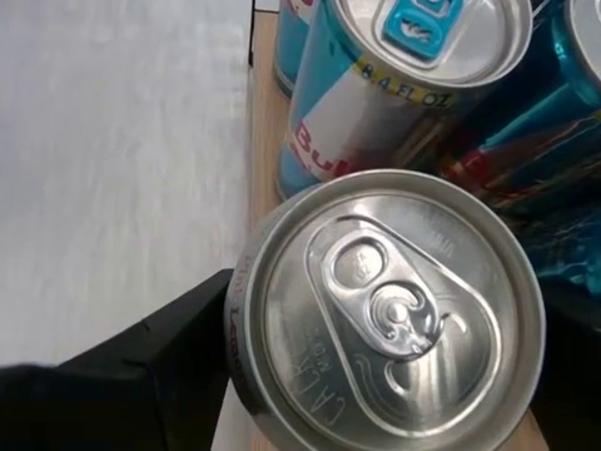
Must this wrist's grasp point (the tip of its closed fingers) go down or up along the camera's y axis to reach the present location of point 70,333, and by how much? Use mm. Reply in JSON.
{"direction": "down", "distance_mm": 41}

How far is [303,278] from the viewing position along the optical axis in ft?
0.258

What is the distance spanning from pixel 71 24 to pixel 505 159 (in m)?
0.288

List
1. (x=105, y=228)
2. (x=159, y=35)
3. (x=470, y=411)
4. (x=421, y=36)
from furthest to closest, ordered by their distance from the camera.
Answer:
1. (x=159, y=35)
2. (x=105, y=228)
3. (x=421, y=36)
4. (x=470, y=411)

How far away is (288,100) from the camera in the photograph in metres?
0.231

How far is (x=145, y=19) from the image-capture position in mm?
289

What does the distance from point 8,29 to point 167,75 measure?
0.100 m

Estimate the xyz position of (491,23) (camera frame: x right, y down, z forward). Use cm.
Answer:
(4.9, -5.2, 9.9)

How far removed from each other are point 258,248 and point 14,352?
0.699 feet

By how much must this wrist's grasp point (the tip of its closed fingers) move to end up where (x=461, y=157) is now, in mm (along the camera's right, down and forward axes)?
(43, -44, 41)

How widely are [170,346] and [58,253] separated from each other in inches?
8.29

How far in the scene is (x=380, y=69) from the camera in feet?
0.301

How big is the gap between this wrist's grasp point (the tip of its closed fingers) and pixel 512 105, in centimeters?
7.4

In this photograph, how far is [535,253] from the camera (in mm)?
113

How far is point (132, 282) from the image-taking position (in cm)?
24.3

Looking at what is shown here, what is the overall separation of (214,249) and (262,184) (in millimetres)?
61

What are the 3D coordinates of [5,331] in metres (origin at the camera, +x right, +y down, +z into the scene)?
(-0.158, 0.057, 0.227)

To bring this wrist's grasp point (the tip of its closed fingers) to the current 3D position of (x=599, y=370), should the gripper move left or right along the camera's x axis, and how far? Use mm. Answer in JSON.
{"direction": "right", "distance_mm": 34}

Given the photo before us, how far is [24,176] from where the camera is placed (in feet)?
0.816

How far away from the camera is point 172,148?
0.268 m

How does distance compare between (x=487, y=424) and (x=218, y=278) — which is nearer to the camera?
(x=487, y=424)

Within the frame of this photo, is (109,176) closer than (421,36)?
No

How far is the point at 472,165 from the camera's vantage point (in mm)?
148

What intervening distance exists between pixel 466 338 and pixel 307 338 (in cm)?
3.0

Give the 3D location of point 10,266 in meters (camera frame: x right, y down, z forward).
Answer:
(-0.161, 0.023, 0.235)

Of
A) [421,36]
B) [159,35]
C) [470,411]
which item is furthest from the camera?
[159,35]

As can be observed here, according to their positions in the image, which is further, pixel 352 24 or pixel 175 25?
pixel 175 25
